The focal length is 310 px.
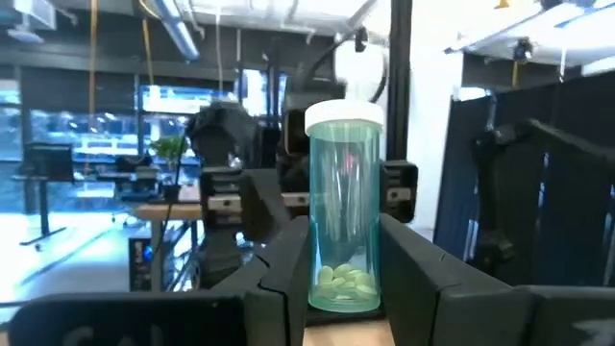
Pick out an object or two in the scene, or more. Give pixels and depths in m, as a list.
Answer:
- teal bottle (345, 206): 0.098 m

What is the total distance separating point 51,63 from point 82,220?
185.1cm

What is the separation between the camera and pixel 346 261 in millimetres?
96

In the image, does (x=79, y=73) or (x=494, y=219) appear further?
(x=79, y=73)

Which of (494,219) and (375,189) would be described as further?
(494,219)

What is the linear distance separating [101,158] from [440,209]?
3994 mm

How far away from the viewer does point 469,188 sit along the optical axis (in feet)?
9.897

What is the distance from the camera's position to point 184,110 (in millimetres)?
3923

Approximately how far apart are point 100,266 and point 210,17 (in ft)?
10.230

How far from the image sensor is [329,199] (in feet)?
0.328

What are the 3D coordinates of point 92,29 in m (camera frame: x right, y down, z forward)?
(-2.571, -1.730, 3.631)

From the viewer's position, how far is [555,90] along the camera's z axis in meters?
2.240

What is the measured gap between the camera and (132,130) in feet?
12.404

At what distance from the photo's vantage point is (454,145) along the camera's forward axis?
10.776 feet

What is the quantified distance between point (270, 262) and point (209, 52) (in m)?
4.407

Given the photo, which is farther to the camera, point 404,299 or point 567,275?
point 567,275

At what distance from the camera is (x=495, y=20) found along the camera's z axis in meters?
3.488

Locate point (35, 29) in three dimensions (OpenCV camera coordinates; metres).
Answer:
(-3.081, -1.639, 3.449)
